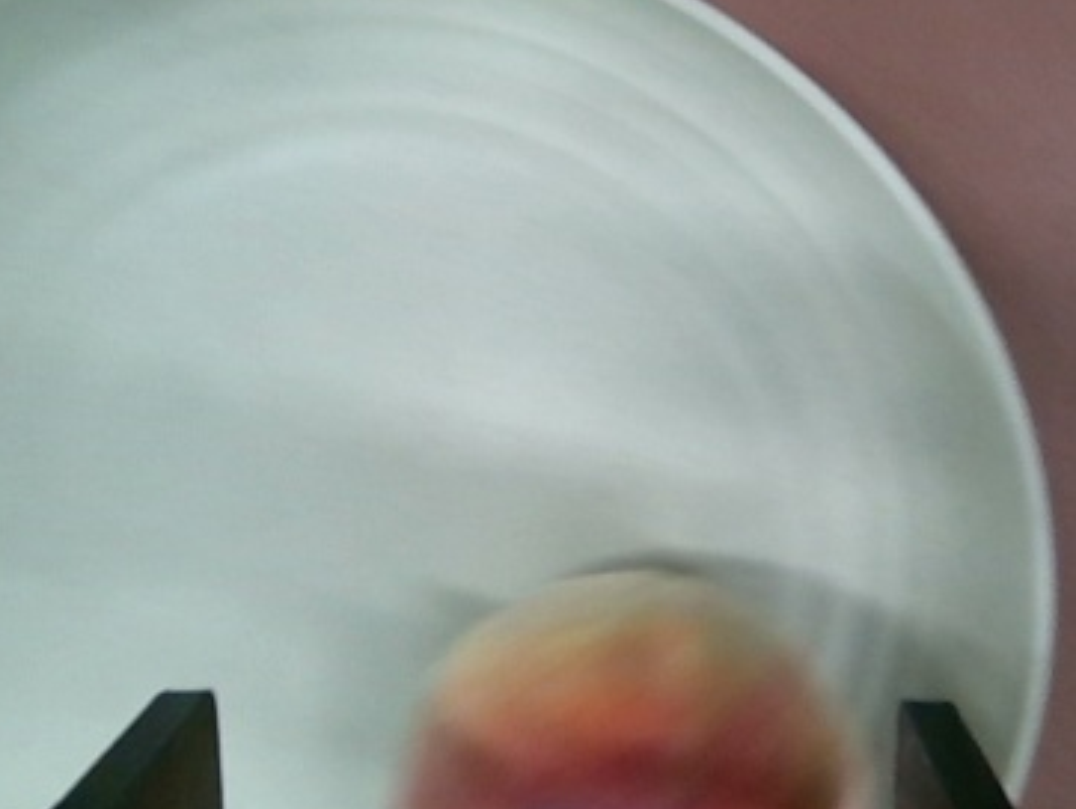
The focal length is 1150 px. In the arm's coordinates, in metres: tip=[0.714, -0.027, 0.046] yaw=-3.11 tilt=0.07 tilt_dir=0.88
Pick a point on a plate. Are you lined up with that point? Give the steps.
Plate: pixel (274, 278)
Where the gripper would land: (567, 723)
Gap right in the image ~ -0.053 m
Gap up in the image ~ 0.059 m
Image right, in the arm's axes = (cos(yaw), sin(yaw)) = (cos(-3.11), sin(-3.11)) = (-1.000, -0.032)
Image up, in the arm's axes = (-sin(yaw), cos(yaw)) = (0.032, -1.000)
Move = gap right * image right + gap up * image up = -0.053 * (-1.000, -0.032) + 0.059 * (0.032, -1.000) = (0.055, -0.057) m
Target = tip + move = (0.714, -0.027) + (0.055, -0.057) = (0.769, -0.084) m
Length of the move = sqrt(0.055**2 + (-0.057)**2) = 0.079 m
Lined up (within 0.02 m)? 0.079 >= 0.02, so no
